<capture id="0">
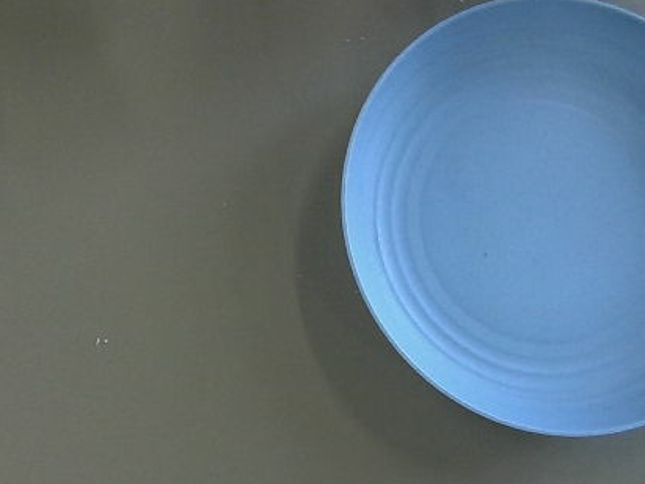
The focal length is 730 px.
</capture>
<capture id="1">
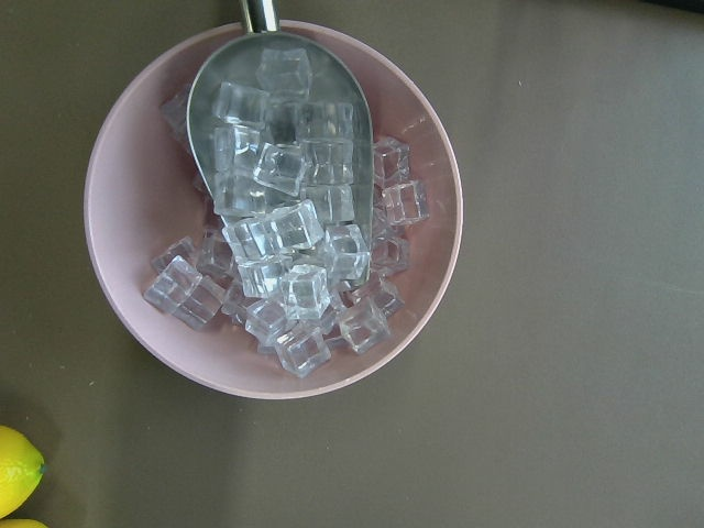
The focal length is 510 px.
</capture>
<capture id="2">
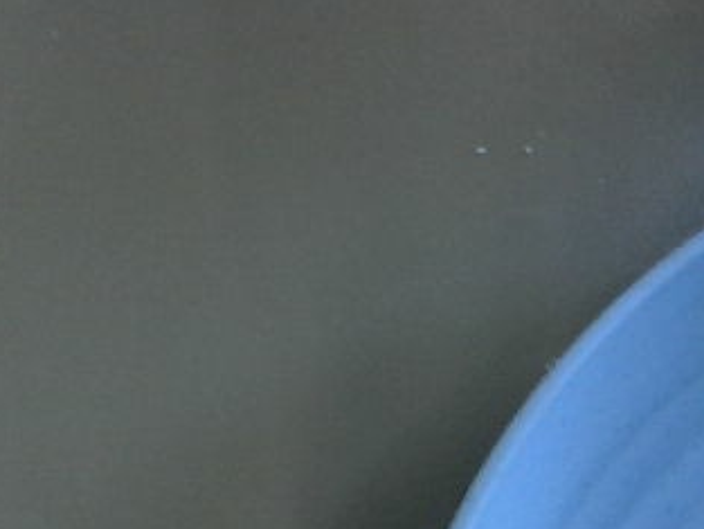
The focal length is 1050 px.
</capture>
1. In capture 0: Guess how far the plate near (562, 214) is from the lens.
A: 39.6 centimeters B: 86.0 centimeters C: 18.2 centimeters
A
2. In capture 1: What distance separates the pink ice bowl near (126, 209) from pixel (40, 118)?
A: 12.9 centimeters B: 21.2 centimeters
A
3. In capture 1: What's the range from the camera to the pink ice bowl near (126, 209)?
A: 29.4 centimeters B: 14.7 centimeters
A
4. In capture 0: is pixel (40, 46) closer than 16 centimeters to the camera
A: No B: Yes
A
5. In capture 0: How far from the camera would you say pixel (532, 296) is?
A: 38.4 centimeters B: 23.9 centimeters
A
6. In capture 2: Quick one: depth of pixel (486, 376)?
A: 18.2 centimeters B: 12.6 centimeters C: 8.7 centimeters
A
